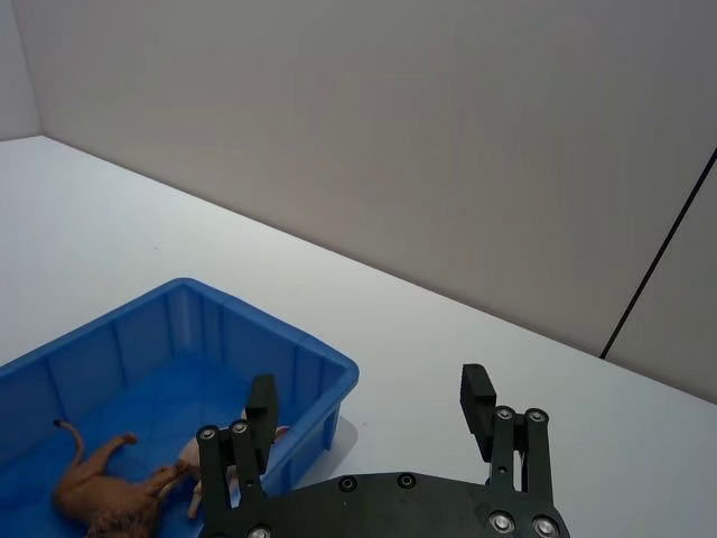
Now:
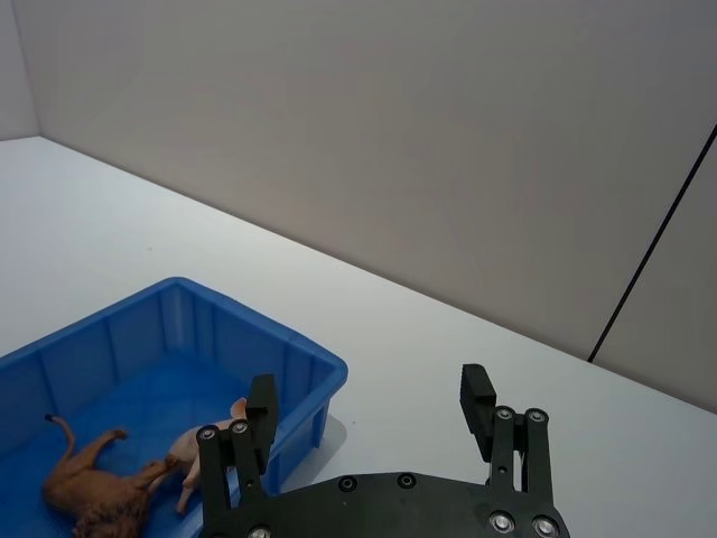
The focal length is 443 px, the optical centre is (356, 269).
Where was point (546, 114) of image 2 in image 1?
[557, 108]
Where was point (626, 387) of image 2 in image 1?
[640, 384]
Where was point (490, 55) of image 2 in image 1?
[499, 48]
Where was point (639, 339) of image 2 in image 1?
[653, 335]
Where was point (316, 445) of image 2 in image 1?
[327, 448]
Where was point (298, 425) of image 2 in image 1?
[310, 429]
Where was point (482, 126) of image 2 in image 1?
[491, 120]
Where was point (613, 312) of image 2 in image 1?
[626, 308]
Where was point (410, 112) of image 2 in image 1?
[417, 107]
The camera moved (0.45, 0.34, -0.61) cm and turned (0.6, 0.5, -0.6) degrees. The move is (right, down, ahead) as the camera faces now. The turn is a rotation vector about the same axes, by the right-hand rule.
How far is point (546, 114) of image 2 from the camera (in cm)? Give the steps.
In image 1: (557, 108)
Lens distortion: small
Corrected for the turn = (557, 108) rotated by (-0.6, -0.5, 0.6) degrees = (553, 116)
Parallax in x = 553 − 546 = 7 px, too small to triangulate
Depth ≈ 39.7 cm
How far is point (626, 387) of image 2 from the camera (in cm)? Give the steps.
In image 1: (640, 384)
Lens distortion: small
Corrected for the turn = (640, 384) rotated by (-0.6, -0.5, 0.6) degrees = (634, 391)
Parallax in x = 634 − 626 = 8 px, too small to triangulate
Depth ≈ 43.3 cm
